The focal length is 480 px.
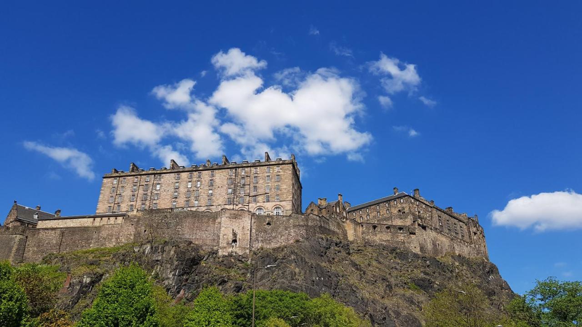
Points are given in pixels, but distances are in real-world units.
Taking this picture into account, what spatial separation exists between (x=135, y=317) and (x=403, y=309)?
4306cm

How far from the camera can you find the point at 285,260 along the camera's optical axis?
74.8 metres

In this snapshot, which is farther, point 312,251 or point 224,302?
point 312,251

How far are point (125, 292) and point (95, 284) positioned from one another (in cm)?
2218

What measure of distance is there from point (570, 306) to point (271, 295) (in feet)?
131

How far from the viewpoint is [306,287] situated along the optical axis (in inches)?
2719

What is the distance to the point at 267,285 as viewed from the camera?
68625 millimetres

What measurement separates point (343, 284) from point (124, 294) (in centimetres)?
3581

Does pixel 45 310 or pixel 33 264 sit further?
pixel 33 264

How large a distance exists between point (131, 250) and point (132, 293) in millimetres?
27784

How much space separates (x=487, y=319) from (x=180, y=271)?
43240 mm

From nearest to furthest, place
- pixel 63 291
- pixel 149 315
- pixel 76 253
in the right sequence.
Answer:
pixel 149 315 → pixel 63 291 → pixel 76 253

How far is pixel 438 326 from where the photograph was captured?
54.5 meters

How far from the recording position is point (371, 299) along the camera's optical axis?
242ft

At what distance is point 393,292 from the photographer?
260 ft

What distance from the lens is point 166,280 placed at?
229 ft

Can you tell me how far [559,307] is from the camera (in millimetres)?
65375

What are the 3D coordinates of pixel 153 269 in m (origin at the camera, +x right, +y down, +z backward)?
(-20.51, 15.78, -72.06)

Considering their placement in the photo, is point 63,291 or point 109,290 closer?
point 109,290

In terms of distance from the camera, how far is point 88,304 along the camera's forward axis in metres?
64.4

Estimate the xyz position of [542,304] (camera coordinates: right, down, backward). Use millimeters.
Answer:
(35228, 19861, -68000)

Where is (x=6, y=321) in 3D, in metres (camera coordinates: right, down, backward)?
(-25.62, 14.23, -43.69)

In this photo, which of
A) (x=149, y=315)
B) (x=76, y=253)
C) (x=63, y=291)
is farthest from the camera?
(x=76, y=253)
